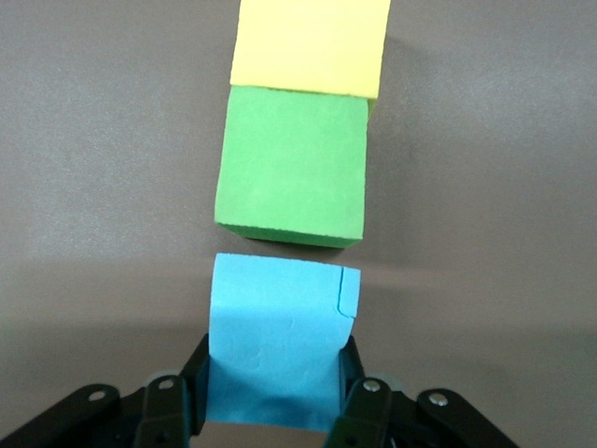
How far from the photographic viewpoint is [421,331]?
0.20 m

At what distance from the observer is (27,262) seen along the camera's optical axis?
8.50 inches

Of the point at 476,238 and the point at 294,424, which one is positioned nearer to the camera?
the point at 294,424

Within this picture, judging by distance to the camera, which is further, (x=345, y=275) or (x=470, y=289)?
(x=470, y=289)

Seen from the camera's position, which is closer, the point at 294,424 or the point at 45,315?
the point at 294,424

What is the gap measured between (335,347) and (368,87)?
104mm

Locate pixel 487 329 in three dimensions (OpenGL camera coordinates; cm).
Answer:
(10.4, -5.7, -20.1)

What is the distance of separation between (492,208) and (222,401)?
16.9cm

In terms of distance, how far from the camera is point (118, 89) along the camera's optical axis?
0.21 m

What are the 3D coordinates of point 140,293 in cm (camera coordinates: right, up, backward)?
(-9.5, -3.9, -21.2)

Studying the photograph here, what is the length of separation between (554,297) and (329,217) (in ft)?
0.49

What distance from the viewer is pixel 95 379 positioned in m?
0.21

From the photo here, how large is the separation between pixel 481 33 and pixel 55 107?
251 millimetres

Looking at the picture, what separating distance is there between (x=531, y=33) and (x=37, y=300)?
324 millimetres

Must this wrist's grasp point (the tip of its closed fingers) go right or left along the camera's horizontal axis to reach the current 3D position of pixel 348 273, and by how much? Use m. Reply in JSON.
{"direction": "right", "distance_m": 0.029}

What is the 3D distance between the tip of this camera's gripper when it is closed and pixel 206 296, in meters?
0.07

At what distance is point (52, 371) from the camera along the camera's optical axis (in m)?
0.21

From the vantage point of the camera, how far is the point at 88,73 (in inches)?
8.39

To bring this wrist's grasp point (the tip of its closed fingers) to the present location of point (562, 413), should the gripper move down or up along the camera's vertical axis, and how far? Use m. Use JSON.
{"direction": "down", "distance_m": 0.041}

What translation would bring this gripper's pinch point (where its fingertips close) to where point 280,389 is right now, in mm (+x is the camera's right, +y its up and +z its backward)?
(2, 1, 27)

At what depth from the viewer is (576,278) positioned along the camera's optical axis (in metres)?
0.20

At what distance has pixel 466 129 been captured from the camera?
20.1 centimetres

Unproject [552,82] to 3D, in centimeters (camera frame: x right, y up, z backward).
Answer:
(13.9, 8.0, -19.8)

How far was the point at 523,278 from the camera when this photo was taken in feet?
0.66

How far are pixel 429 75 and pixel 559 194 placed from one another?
0.10 meters
